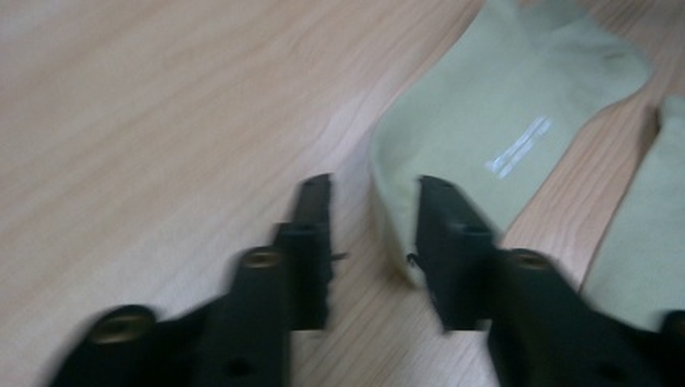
Q: Judge whether point (627, 257) lies more than 300 millimeters away from the camera.
A: No.
Q: Say the depth of point (469, 33). Tell me briefly.
A: The range from the camera to point (469, 33) is 185 millimeters.
Q: Tell me which of point (414, 329) and point (157, 50) is more distant from the lens. Tell me briefly.
A: Depth comparison of point (414, 329) and point (157, 50): the farther is point (157, 50).
Q: I'm wondering how far point (414, 329) is from point (545, 241). Tell me briefly.
A: Taking depth into account, point (545, 241) and point (414, 329) are 69 millimeters apart.
Q: Would point (97, 131) be more than 70 millimeters from the camera in this shot?
A: Yes.
Q: Estimate the real-world distance between point (157, 50) and point (469, 33). Tell me briefly.
A: The vector from point (157, 50) to point (469, 33) has a length of 175 millimeters.
Q: How far off is point (545, 241) from whoever took this picture? Tell me briefly.
A: The depth of point (545, 241) is 149 millimeters.
